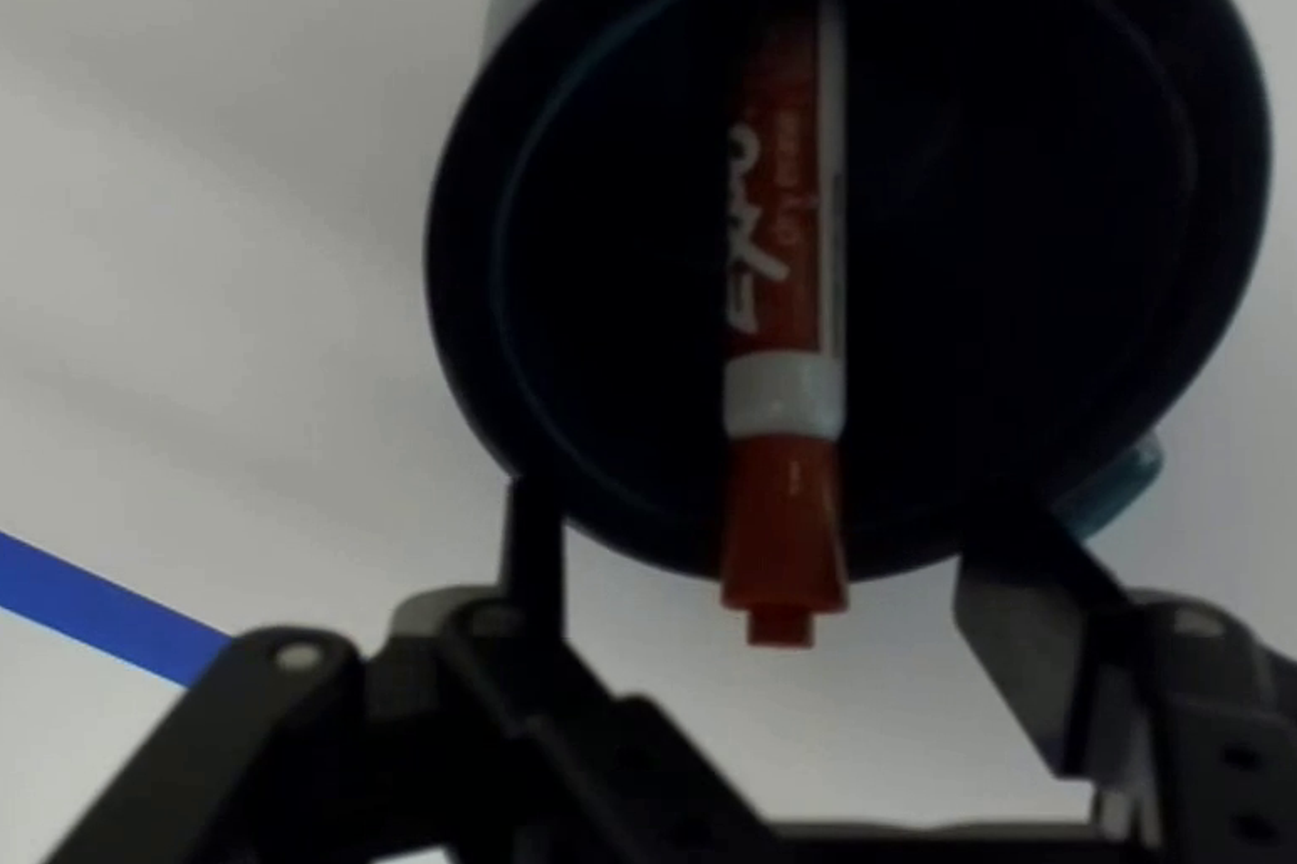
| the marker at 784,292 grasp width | 0.015 m |
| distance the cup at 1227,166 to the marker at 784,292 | 0.053 m |
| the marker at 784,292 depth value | 0.157 m |
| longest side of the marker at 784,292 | 0.083 m |
